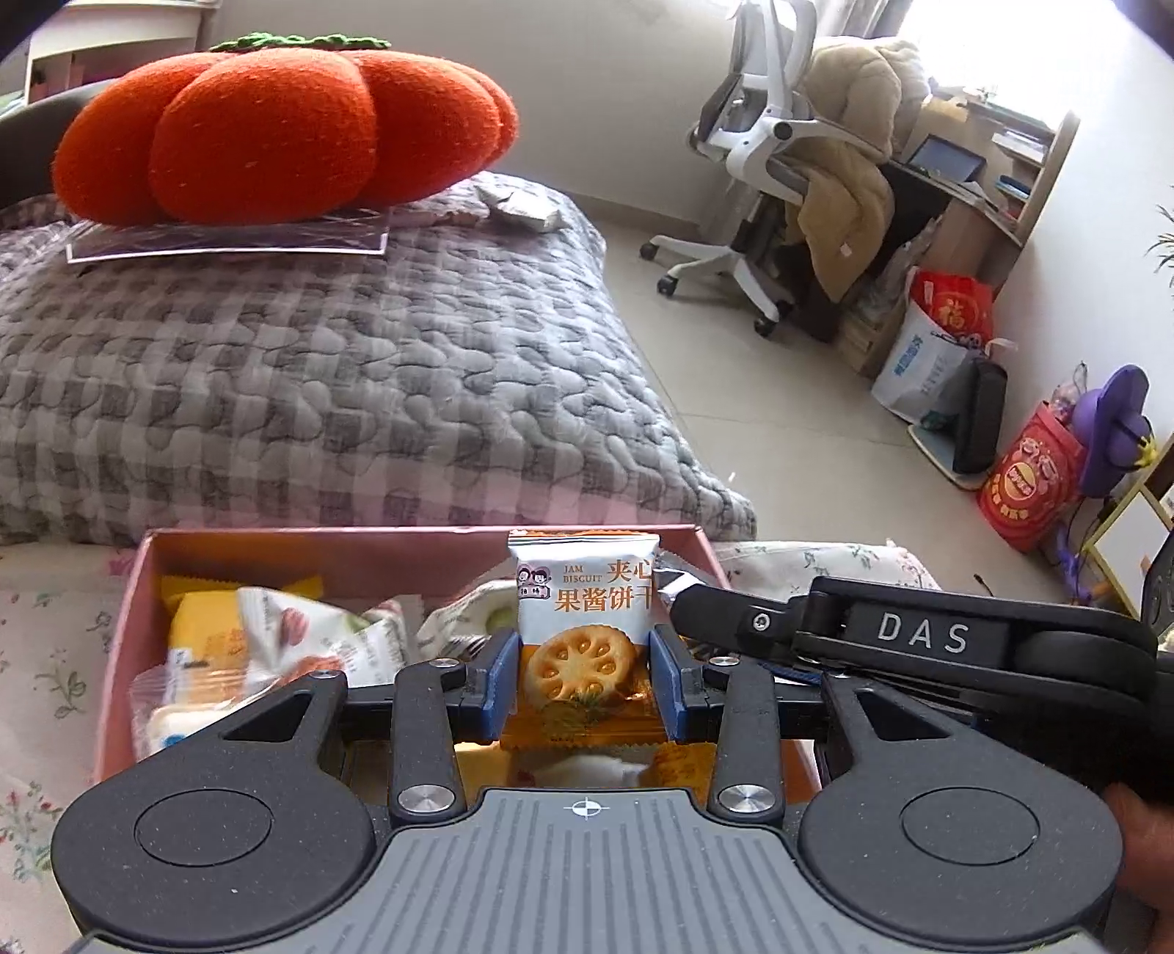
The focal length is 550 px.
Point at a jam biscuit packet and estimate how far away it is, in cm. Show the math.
Location: (584, 624)
Edges: (580, 533), (583, 746)
Apparent span = √((583 − 580)² + (746 − 533)²) = 213 px
True span ≈ 6.3 cm
Distance from the camera = focal length × true span / apparent span = 550 × 6.3 / 213 = 16.3 cm
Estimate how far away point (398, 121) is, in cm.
25.0
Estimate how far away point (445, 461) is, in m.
0.243
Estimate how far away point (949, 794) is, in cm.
5.3
